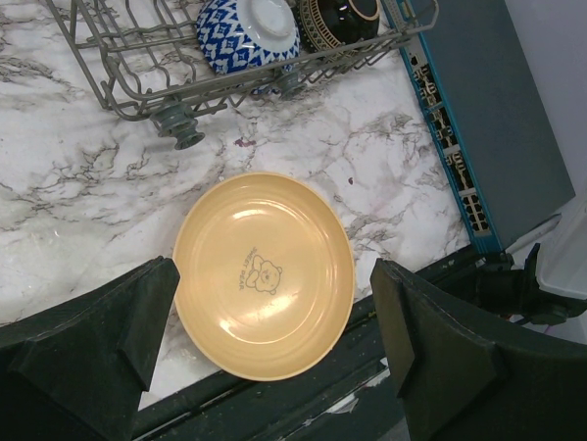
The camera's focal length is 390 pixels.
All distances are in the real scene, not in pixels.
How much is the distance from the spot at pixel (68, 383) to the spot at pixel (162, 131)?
~8.8 inches

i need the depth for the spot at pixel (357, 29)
~17.7 inches

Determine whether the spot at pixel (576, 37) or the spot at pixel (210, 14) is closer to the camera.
The spot at pixel (210, 14)

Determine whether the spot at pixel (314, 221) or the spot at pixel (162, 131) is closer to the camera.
The spot at pixel (162, 131)

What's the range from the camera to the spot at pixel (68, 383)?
~3.1 inches

